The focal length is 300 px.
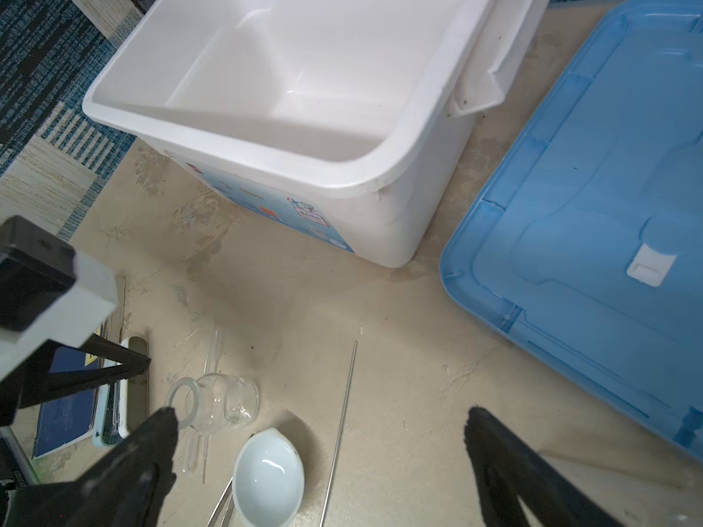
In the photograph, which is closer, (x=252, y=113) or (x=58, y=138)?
(x=252, y=113)

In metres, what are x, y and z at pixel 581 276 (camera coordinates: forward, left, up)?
(0.246, -0.173, -0.009)

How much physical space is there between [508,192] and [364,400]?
0.708 ft

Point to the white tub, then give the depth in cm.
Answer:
[360,176], 12.8 cm

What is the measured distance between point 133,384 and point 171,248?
0.560 ft

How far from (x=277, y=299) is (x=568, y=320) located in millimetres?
253

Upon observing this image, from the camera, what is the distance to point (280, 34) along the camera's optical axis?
1.103 feet

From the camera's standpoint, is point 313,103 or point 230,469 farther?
point 313,103

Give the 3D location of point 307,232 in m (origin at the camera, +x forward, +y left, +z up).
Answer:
(0.305, 0.047, 0.031)

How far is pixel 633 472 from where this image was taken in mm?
205

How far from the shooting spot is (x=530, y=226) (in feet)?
0.880

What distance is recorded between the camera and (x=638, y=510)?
0.651 ft

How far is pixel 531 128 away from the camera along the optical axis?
0.974 ft

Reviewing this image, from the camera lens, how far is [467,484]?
223mm

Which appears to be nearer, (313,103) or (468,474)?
(468,474)

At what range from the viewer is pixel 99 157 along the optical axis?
54.6 centimetres

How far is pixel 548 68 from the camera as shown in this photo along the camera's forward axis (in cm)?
32.7

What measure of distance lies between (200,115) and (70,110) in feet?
1.254
